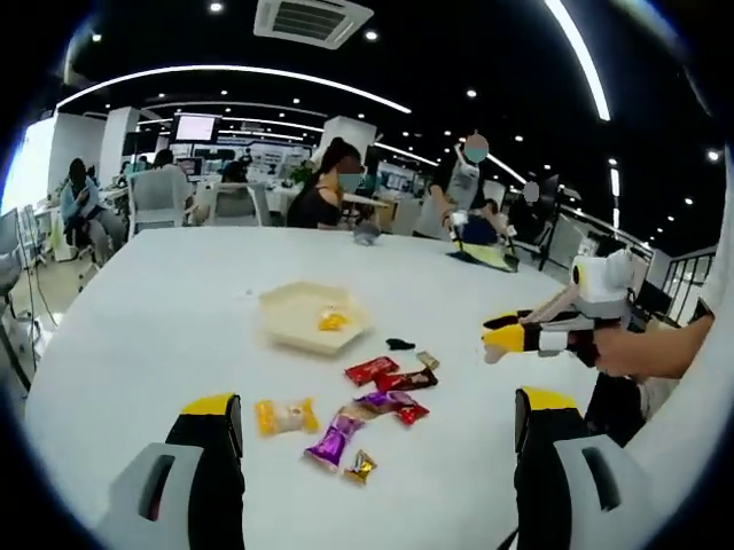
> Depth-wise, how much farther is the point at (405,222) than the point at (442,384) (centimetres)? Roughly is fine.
approx. 448 cm
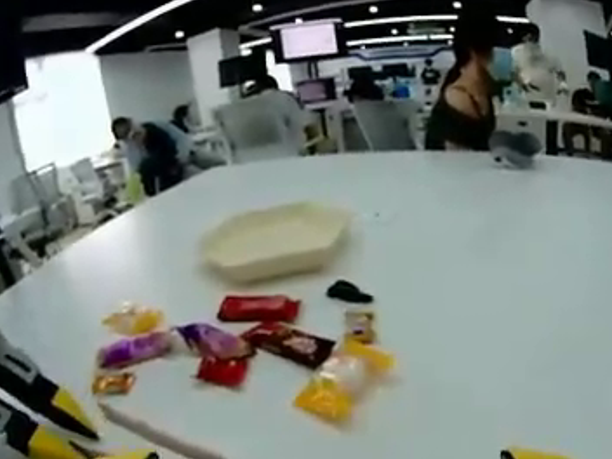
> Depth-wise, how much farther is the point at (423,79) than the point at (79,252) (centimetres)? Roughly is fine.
approx. 499 cm
